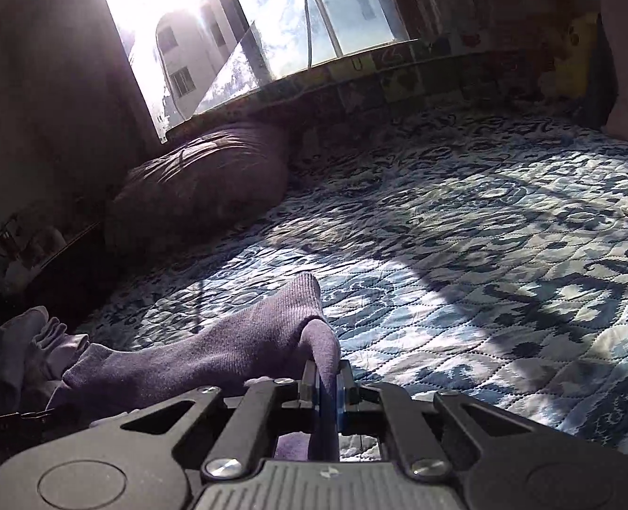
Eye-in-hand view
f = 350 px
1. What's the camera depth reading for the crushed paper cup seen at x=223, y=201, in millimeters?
I can't find the crushed paper cup in this picture.
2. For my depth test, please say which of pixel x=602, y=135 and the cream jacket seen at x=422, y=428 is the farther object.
I can't see the cream jacket here.
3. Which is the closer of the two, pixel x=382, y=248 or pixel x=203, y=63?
Comparing how far pixel x=382, y=248 and pixel x=203, y=63 are from the camera, the nearer is pixel x=382, y=248.
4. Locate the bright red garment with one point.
There isn't a bright red garment in this view.
